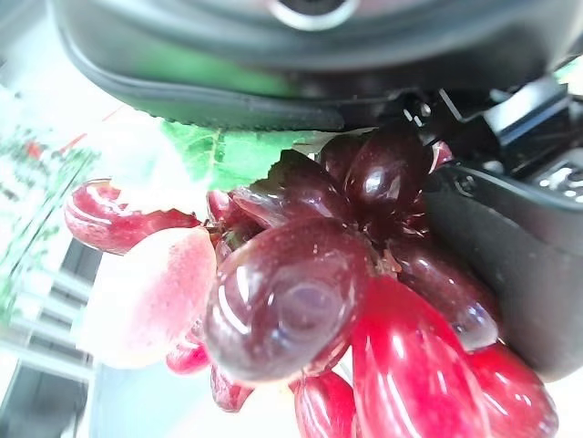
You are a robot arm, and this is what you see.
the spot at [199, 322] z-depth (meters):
0.074
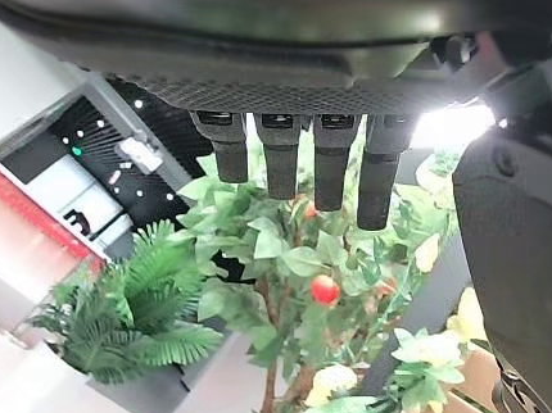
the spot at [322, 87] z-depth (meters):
0.063
